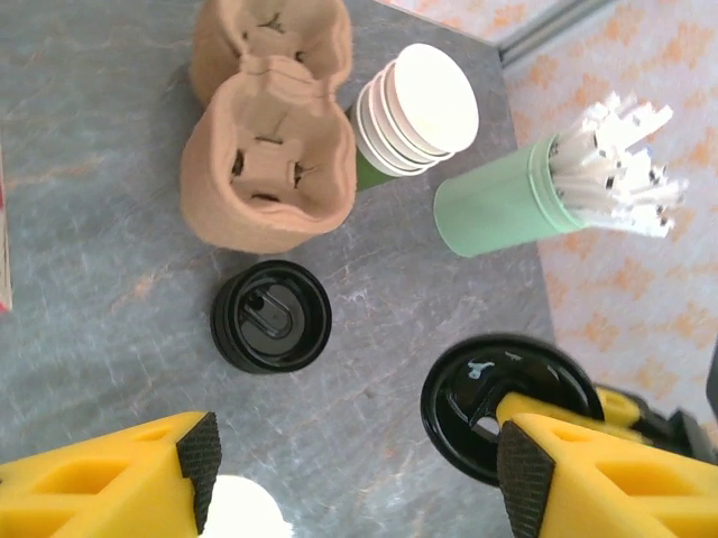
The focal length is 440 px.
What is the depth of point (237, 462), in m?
0.361
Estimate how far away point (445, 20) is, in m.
0.651
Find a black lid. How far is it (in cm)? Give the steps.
Pixel: (273, 311)
Edges: (211, 316), (331, 316)
Apparent size = 331 - 211 = 120 px
Actual size ≈ 9.6 cm
Depth = focal length × actual size / apparent size = 440 × 9.6 / 120 = 35.2 cm
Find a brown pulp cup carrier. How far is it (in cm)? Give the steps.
Pixel: (270, 156)
Edges: (196, 126), (350, 126)
Apparent size = 350 - 196 = 154 px
Actual size ≈ 10.8 cm
Depth = focal length × actual size / apparent size = 440 × 10.8 / 154 = 30.9 cm
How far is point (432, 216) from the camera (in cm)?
54.9
